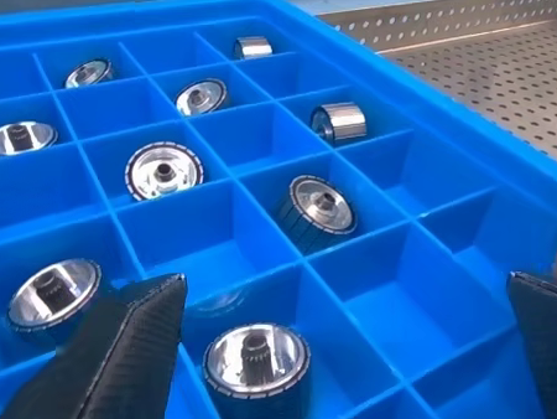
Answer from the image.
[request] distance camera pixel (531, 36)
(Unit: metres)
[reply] It's roughly 0.527 metres from the lens.
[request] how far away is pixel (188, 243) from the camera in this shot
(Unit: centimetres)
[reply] I'd estimate 21.9 centimetres.
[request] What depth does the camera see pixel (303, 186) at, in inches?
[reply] 8.8 inches from the camera.
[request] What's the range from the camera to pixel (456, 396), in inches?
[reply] 6.6 inches from the camera.
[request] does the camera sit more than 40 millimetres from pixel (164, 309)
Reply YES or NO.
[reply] YES
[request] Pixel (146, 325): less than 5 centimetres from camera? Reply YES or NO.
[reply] NO
